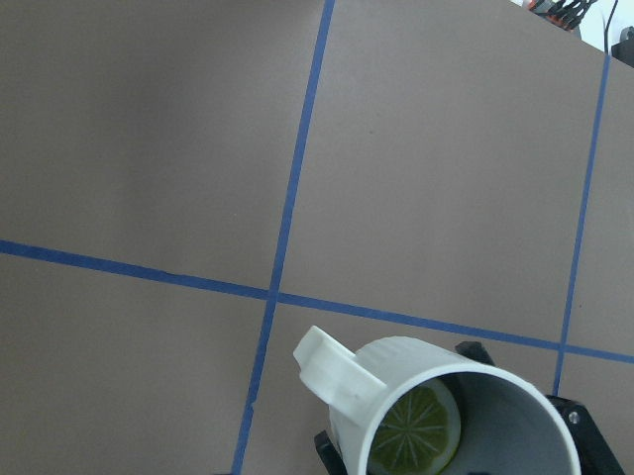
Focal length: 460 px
From this vantage point, how far off is the point at (492,114)?
About 0.559 meters
Say how far the point at (328,328) is from the point at (342,365).
About 0.299 meters
What is the distance between the camera and the point at (498,307)?
About 0.556 meters
Which is more close to camera, the point at (477,175) or the point at (342,365)?
The point at (342,365)
Which lies at a shorter distance from the camera: the point at (460,63) or the point at (2,191)?
The point at (2,191)
please estimate depth for the point at (328,328)
About 0.472 meters
